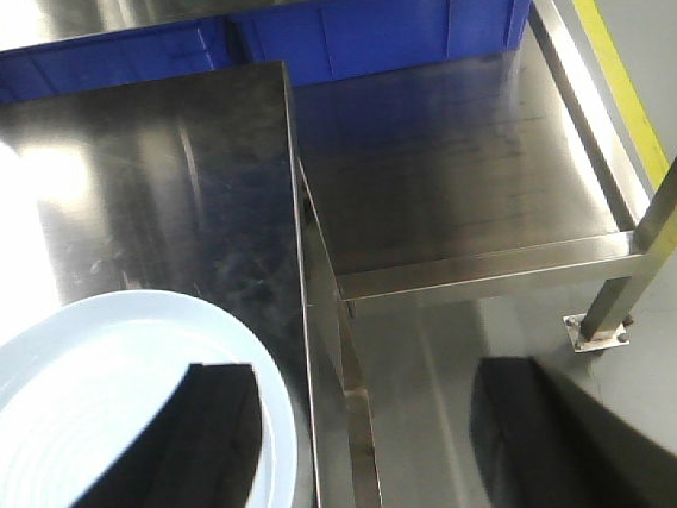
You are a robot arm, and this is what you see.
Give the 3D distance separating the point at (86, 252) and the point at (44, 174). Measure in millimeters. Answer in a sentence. The vector from the point at (86, 252) to the point at (44, 174) has a length of 77 millimeters.
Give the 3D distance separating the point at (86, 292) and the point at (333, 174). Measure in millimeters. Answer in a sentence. The vector from the point at (86, 292) to the point at (333, 174) has a length of 594 millimeters.
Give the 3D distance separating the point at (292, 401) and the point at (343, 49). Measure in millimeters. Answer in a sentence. The vector from the point at (292, 401) to the point at (343, 49) has a length of 755 millimeters.
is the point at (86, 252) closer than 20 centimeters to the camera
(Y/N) N
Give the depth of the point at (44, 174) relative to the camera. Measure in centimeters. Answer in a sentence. In this image, the depth of the point at (44, 174) is roughly 39.5 centimeters.
